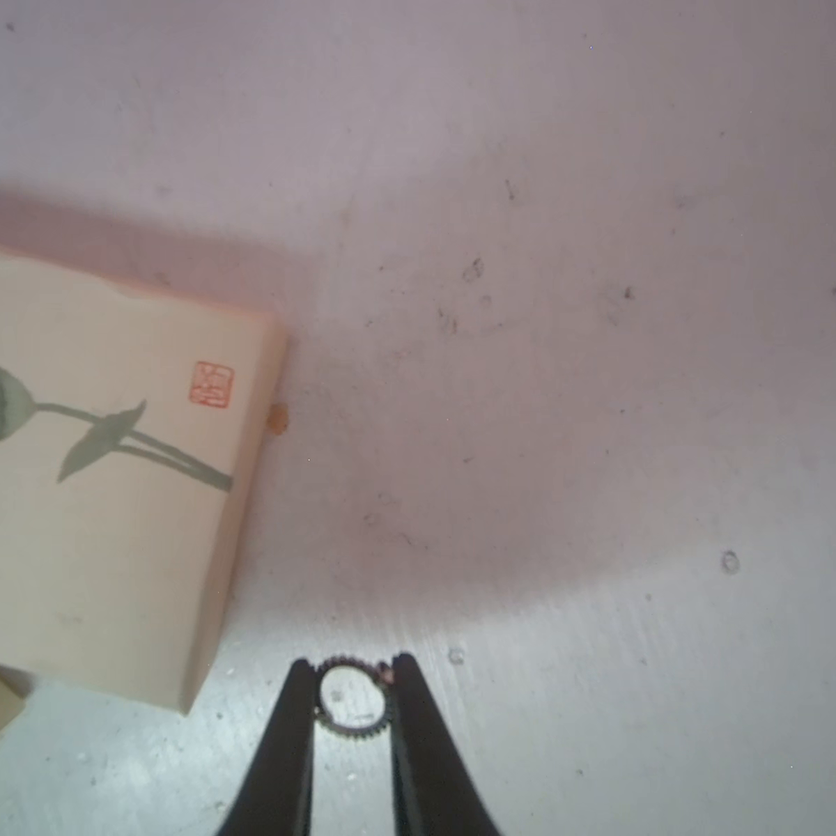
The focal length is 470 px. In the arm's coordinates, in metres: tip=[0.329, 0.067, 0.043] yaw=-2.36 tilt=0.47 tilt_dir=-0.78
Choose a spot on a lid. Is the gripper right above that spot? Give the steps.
Lid: at (44, 465)
Spot straight below the gripper: (358, 610)
Error right in the picture ≈ -0.070 m
Error up in the picture ≈ 0.040 m
Picture right, in the arm's axes = (cos(yaw), sin(yaw)) = (cos(-2.36), sin(-2.36)) = (-0.710, -0.704)
Picture up, in the arm's axes = (-sin(yaw), cos(yaw)) = (0.704, -0.710)
Move = error right × picture right + error up × picture up = -0.070 × (-0.710, -0.704) + 0.040 × (0.704, -0.710) = (0.078, 0.021) m
New position = tip + move = (0.329, 0.067) + (0.078, 0.021) = (0.407, 0.088) m
Distance to move = √(0.078² + 0.021²) = 0.081 m
Lined up (within 0.02 m)? 0.081 ≥ 0.02, so no
